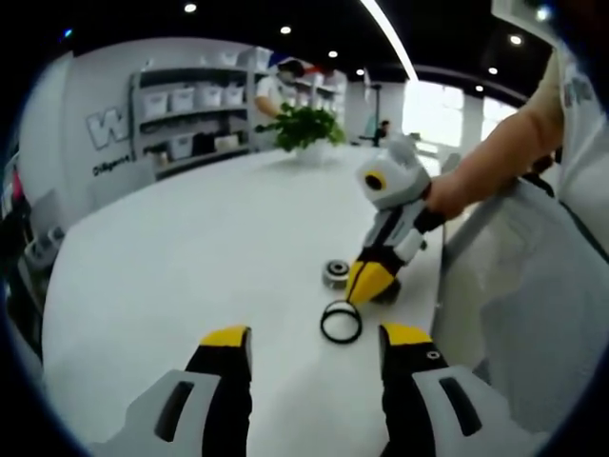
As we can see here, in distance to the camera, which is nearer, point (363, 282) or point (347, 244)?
point (363, 282)

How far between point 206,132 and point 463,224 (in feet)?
9.41

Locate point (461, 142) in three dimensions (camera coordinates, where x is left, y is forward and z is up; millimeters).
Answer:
(-3690, 3617, 2263)

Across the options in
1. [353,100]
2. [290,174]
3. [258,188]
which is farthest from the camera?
[353,100]

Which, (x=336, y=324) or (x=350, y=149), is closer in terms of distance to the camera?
(x=336, y=324)

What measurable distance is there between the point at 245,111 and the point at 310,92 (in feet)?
4.25

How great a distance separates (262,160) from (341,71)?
434.1 centimetres

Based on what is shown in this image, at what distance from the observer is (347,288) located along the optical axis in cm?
20.9

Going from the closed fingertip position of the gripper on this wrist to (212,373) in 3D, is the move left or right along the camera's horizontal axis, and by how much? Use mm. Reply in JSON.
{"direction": "left", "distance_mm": 42}

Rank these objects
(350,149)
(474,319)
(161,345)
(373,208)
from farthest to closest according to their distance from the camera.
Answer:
(350,149) > (373,208) > (474,319) > (161,345)

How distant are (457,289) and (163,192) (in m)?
0.95

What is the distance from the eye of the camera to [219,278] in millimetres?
265

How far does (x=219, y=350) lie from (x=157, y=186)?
1.01 metres

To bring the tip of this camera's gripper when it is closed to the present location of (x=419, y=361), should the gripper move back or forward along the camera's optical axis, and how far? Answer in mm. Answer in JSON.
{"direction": "back", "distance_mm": 50}

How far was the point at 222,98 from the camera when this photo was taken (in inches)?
70.42

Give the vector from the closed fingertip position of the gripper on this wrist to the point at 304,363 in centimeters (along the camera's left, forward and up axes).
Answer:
(1.1, 5.1, -6.6)

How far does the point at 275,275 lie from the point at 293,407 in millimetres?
180

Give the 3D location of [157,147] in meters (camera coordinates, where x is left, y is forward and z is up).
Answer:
(1.847, 1.731, 1.038)

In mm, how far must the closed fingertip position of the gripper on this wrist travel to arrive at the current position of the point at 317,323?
102

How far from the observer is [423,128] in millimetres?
4019

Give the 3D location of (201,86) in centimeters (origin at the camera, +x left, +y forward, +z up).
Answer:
(141.2, 177.8, 188.5)

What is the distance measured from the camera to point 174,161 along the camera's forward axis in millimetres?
1715

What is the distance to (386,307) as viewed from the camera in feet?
0.74

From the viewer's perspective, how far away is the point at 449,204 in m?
0.21

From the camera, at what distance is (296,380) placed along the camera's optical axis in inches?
5.91

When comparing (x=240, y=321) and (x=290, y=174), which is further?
(x=290, y=174)

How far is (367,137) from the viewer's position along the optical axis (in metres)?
1.94
